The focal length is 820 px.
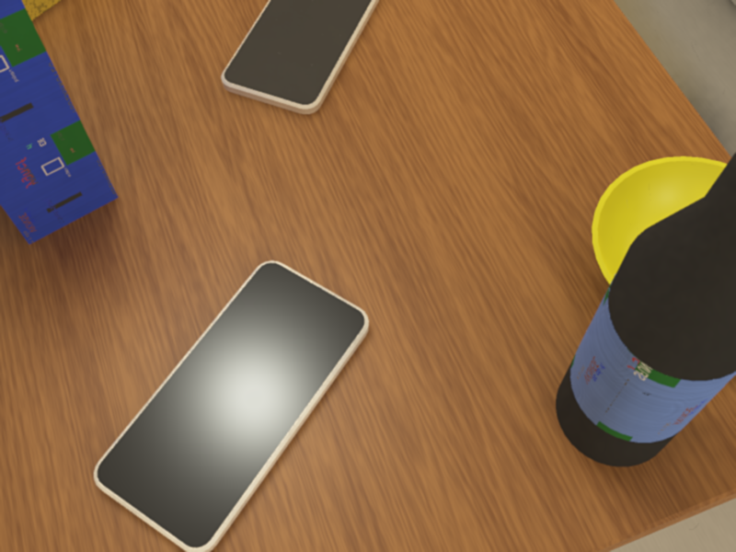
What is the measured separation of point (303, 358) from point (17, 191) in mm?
179

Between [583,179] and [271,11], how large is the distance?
239 mm

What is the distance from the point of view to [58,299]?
0.47 m

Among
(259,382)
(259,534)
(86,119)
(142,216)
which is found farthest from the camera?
(86,119)

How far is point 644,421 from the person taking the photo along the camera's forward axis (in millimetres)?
357

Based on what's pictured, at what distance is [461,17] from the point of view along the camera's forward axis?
56.8 centimetres

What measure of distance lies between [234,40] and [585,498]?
36.9 centimetres

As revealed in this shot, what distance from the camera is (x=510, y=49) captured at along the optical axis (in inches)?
21.78

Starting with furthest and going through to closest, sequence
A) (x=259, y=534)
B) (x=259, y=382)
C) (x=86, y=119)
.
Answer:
(x=86, y=119), (x=259, y=382), (x=259, y=534)

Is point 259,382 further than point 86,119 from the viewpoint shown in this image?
No

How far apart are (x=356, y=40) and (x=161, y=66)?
132 mm

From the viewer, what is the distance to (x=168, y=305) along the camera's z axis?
463mm

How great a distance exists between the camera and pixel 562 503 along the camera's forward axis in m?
0.41

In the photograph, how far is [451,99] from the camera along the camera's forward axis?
53.3cm

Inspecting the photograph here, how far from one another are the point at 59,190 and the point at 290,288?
142 mm

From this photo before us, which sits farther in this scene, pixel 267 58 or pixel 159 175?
pixel 267 58

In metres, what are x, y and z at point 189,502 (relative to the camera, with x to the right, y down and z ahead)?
(-0.087, 0.110, 0.401)

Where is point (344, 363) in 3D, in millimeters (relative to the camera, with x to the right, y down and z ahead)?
(-13, 47, 440)

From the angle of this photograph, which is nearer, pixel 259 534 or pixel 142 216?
pixel 259 534

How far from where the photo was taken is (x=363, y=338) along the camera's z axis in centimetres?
44.9

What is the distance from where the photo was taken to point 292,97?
525 mm

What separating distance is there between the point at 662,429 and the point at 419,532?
12.5 cm

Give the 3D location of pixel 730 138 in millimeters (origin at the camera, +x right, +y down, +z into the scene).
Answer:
(744, -282, 1691)
